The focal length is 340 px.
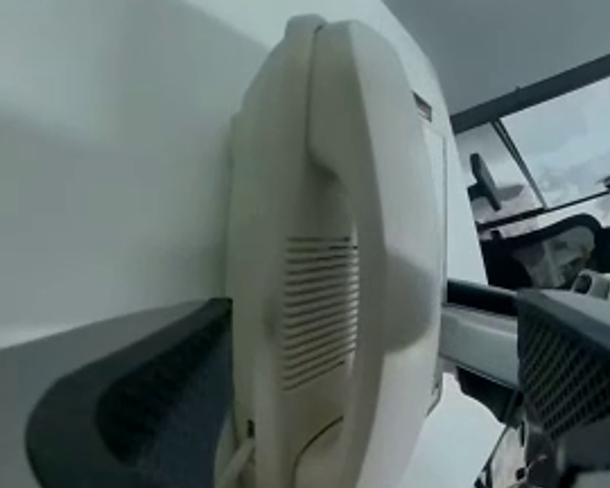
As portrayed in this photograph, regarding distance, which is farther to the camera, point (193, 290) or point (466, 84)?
point (466, 84)

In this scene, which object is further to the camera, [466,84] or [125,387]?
[466,84]

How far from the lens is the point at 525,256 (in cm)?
104.8

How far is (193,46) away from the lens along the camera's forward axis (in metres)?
0.156

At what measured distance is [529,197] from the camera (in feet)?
3.674

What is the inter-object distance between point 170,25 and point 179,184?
3.18 inches

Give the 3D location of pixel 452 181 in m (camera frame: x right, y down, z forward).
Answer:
(0.212, -0.083, 0.457)

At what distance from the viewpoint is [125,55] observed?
5.06 inches

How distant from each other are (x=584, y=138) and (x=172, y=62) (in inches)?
34.52

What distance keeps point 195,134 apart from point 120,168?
41 millimetres

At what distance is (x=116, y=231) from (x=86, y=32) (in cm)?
8.1

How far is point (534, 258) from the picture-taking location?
102.9 centimetres

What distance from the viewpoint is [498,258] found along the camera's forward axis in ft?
3.659

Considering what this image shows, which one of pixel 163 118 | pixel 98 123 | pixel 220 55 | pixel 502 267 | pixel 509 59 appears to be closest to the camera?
pixel 98 123

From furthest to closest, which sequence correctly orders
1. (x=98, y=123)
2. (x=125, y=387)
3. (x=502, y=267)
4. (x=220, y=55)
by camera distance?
(x=502, y=267) > (x=220, y=55) > (x=98, y=123) > (x=125, y=387)

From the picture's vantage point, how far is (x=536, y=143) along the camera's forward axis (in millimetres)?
636

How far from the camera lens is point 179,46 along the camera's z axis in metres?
0.150

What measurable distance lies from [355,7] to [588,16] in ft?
2.418

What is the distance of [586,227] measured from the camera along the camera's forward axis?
2.930 ft

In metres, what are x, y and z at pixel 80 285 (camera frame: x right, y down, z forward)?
(-0.076, 0.018, 0.115)

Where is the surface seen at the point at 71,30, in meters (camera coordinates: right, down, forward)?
(-0.099, -0.077, 0.111)

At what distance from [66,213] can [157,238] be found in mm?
35

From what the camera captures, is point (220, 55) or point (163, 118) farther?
point (220, 55)
